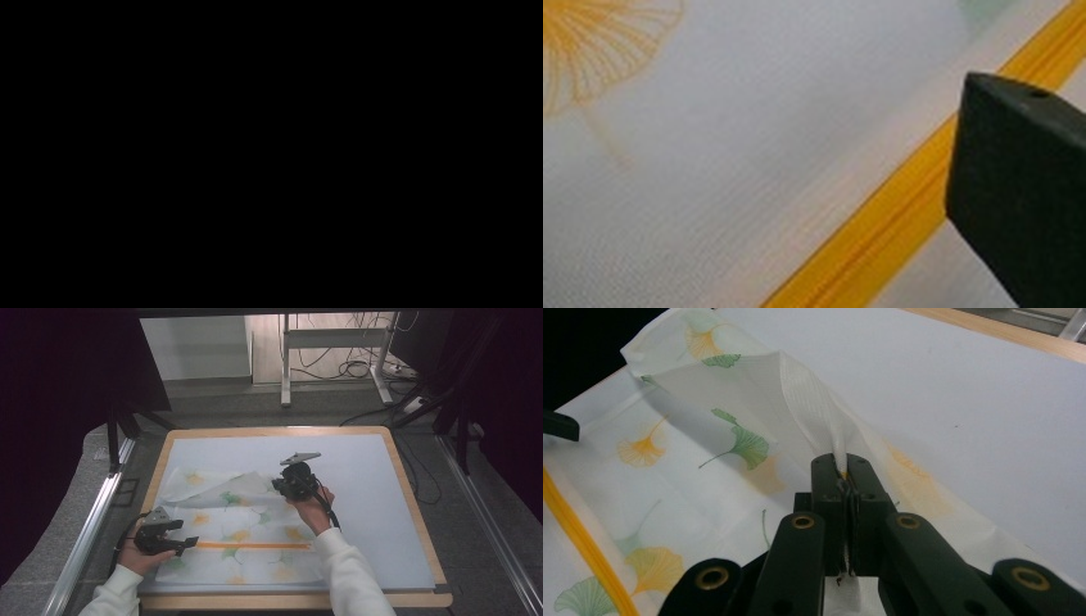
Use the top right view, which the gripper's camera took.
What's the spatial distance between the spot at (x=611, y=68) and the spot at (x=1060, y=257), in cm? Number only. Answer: 9
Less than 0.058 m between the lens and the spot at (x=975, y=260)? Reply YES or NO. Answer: NO
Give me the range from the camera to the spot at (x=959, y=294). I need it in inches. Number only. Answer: 5
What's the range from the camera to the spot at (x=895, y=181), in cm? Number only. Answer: 14
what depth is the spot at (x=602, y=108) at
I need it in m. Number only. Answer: 0.13
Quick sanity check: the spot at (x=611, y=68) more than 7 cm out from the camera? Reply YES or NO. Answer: YES
